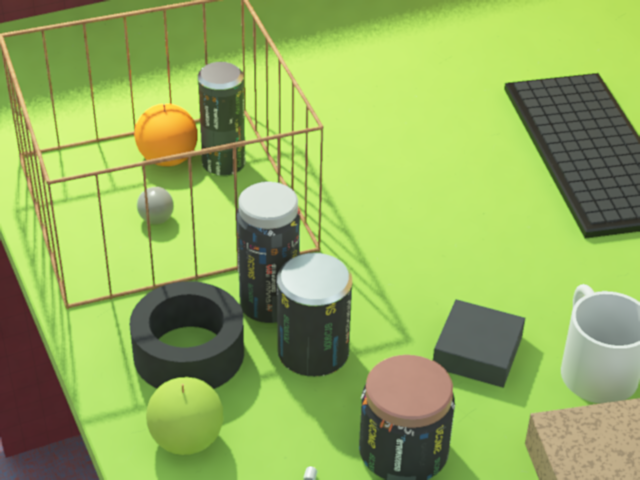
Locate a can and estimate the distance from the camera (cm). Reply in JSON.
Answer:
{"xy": [221, 116], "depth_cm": 151.7}

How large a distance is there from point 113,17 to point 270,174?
0.854 feet

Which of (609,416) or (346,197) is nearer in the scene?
(609,416)

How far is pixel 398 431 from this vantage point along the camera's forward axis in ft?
3.897

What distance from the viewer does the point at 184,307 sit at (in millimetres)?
1370

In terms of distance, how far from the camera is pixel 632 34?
1.833 metres

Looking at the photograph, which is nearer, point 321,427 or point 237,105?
point 321,427

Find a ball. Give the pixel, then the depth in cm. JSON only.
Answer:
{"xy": [157, 205], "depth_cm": 148.4}

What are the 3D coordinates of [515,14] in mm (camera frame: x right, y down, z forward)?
(277, -319, 1867)

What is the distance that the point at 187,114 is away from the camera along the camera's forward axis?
157.1 centimetres

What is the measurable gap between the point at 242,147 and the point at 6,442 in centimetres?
102.4

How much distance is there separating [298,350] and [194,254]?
0.182m

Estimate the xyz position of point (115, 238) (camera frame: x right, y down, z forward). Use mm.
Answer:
(-232, -2, 1493)

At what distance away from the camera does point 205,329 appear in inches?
54.63

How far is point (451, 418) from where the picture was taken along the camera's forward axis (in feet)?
3.963

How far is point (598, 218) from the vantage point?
1.509m

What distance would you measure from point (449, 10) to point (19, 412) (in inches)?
41.20

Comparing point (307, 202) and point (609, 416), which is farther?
point (307, 202)

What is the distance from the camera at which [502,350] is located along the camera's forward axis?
1.332 meters
